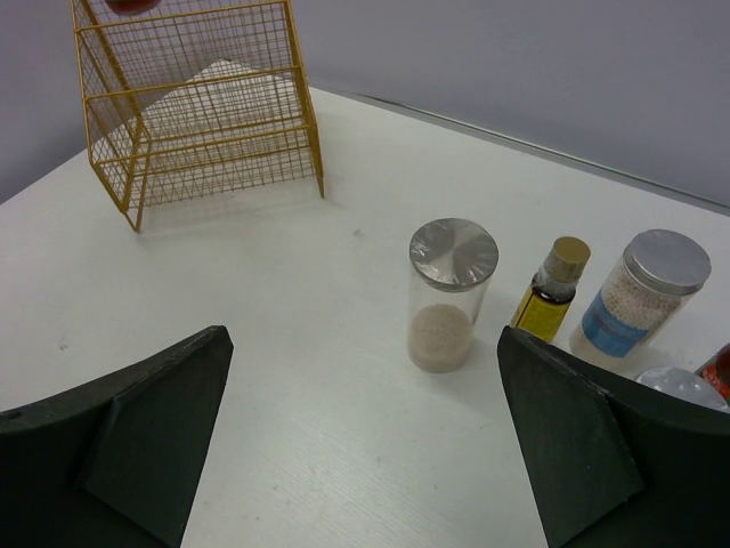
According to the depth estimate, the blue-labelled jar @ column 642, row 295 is 34.3 cm from the camera.
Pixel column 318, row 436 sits 41.1 cm from the camera.
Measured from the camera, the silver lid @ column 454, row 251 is 34.3 cm away.
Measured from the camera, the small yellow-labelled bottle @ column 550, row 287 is 36.2 cm away.
